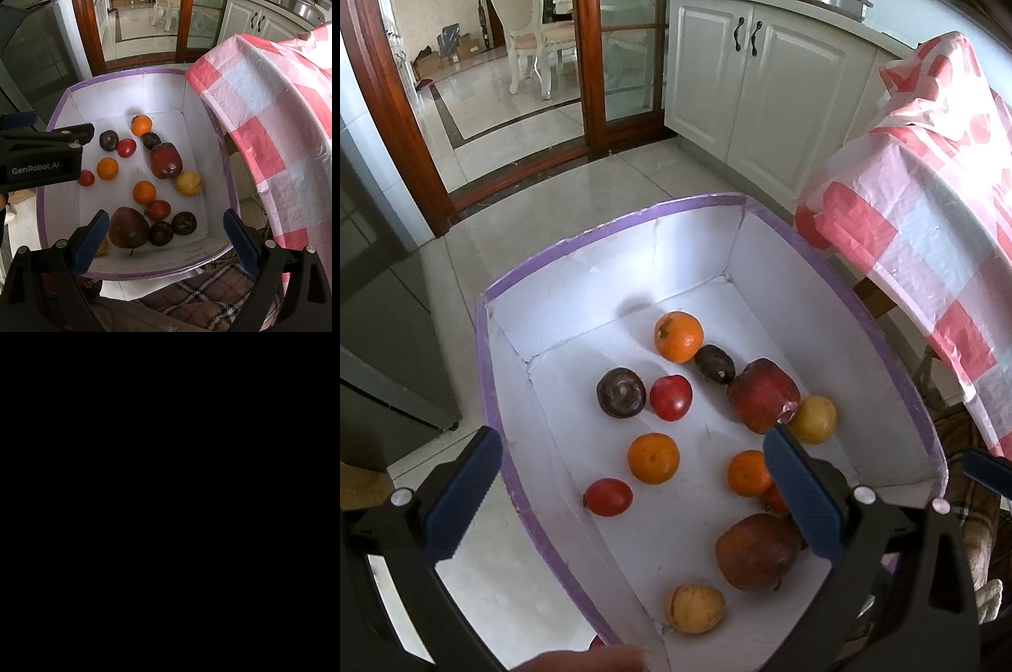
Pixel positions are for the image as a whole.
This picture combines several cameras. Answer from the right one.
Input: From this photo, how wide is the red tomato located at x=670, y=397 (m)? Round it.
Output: Approx. 0.04 m
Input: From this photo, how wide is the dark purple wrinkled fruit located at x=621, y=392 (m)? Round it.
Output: Approx. 0.04 m
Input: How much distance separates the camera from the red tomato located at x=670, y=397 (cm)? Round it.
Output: Approx. 26 cm
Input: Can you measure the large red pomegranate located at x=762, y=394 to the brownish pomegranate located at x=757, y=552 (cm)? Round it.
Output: Approx. 12 cm
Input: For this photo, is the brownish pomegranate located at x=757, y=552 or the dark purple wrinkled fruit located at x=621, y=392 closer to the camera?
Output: The brownish pomegranate
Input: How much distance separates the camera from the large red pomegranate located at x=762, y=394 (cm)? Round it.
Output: Approx. 23 cm
